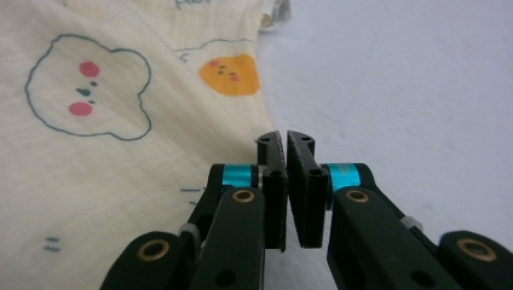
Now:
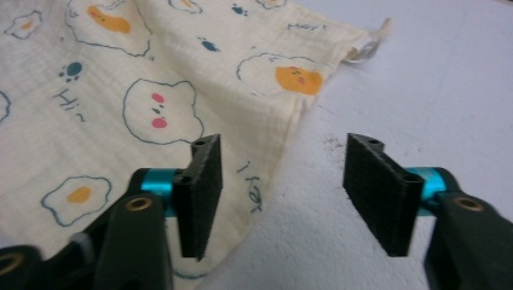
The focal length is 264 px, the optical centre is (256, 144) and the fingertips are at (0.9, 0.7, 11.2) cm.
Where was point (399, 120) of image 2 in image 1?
[322, 100]
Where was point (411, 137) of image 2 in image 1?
[334, 120]
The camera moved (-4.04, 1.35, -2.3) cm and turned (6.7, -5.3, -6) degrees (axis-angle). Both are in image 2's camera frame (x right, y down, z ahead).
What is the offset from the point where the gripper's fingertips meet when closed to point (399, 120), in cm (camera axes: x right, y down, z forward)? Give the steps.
Match in image 1: (322, 100)
Lens distortion: small
With the camera's turn undone = (322, 100) rotated by (-6.7, 5.3, 6) degrees = (350, 139)
Parallax in x = 350 - 399 = -49 px
Pixels from centre = 350 - 256 = 94 px
Depth = (focal length * move right - pixels from centre * move ahead) / parallax = (264 * (-4.04) - 94 * (-2.3)) / (-49) = (-1066.56 - (-216.2)) / (-49) = -850.36 / (-49) = 17.4 cm
Right of the camera = (x - centre x) * depth / focal length = (399 - 256) * 17.4 / 264 = 9.4 cm
Down from the camera = (y - centre y) * depth / focal length = (120 - 144) * 17.4 / 264 = -1.6 cm
Offset = (right, down, depth) - fingertips = (9.4, -1.6, 17.4) - (0.9, 0.7, 11.2) = (8.5, -2.3, 6.2) cm
Between the fingers? no
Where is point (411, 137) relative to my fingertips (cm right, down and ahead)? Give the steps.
Match in image 1: (334, 120)
Lens distortion: small
With the camera's turn undone = (334, 120) rotated by (-6.7, 5.3, 6) degrees = (362, 160)
Parallax in x = 362 - 411 = -49 px
Pixels from centre = 362 - 256 = 106 px
Depth = (focal length * move right - pixels from centre * move ahead) / parallax = (264 * (-4.04) - 106 * (-2.3)) / (-49) = (-1066.56 - (-243.8)) / (-49) = -822.76 / (-49) = 16.8 cm
Right of the camera: about 10.0 cm
Down from the camera: about -0.5 cm
Offset = (right, down, depth) - fingertips = (10.0, -0.5, 16.8) - (0.9, 0.7, 11.2) = (9.1, -1.2, 5.6) cm
Between the fingers? no
